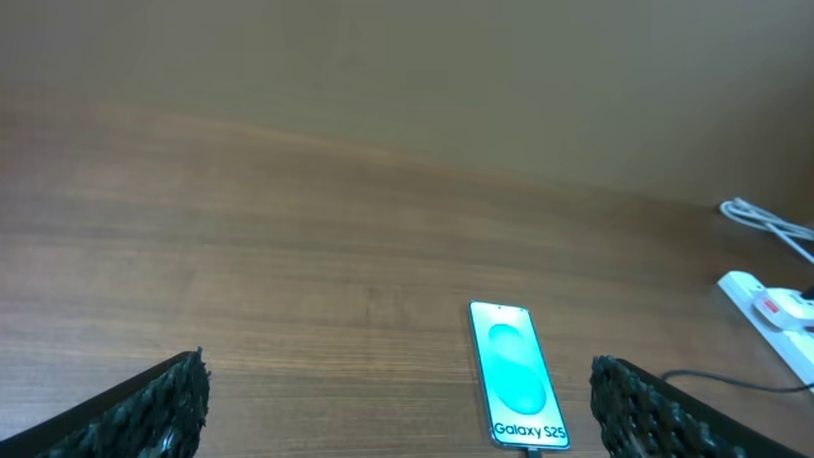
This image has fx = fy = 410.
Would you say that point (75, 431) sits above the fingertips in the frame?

No.

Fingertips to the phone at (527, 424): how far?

The separation between the fingertips and the phone at (527, 424) measures 30.1cm.

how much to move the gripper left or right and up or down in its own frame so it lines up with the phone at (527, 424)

In the tool frame, pointing the fingers straight at the phone at (527, 424) calls for a shift of 10.1cm right and 22.8cm down.

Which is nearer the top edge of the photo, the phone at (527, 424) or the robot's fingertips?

The robot's fingertips are closer to the top edge than the phone at (527, 424).

